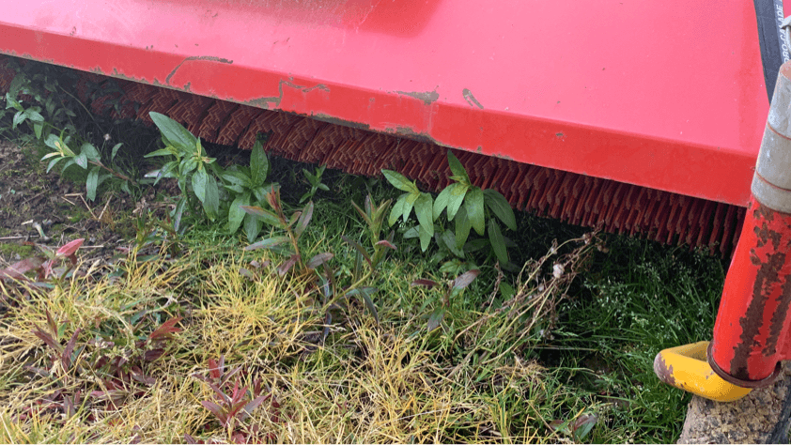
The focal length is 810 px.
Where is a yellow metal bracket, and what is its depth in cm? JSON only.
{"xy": [695, 373], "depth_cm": 67.5}
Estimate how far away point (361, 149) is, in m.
0.959
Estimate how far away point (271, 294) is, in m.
0.882
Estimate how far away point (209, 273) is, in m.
0.944
